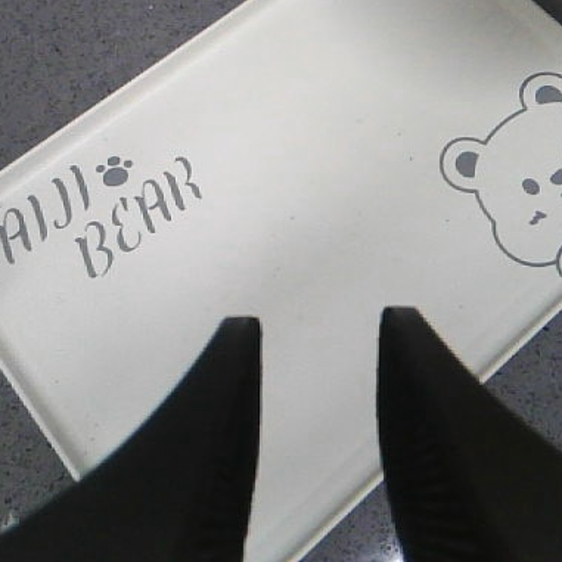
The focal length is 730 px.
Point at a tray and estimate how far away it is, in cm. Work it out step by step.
Location: (385, 133)
Edge pixels: (56, 448), (529, 1)
Size in pixels = sqrt((529 - 56)**2 + (448 - 1)**2) = 651 px
True size ~ 38.0 cm
Distance = focal length * true size / size in pixels = 730 * 38.0 / 651 = 42.6 cm
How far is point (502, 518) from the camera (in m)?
0.064
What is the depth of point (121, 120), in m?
0.451
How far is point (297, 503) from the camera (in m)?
0.367
